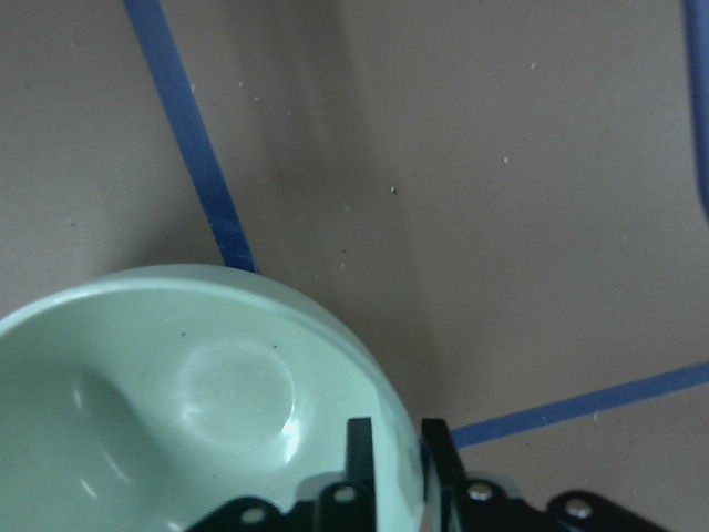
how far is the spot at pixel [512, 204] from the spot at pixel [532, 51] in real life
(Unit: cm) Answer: About 4.9cm.
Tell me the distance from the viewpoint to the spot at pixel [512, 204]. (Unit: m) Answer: About 0.177m.
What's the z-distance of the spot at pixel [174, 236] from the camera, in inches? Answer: About 6.9in.
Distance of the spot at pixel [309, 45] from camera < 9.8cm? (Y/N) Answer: N.
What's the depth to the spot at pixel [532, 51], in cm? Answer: About 16.1cm.
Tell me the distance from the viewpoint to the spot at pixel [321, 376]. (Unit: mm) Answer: About 187mm.
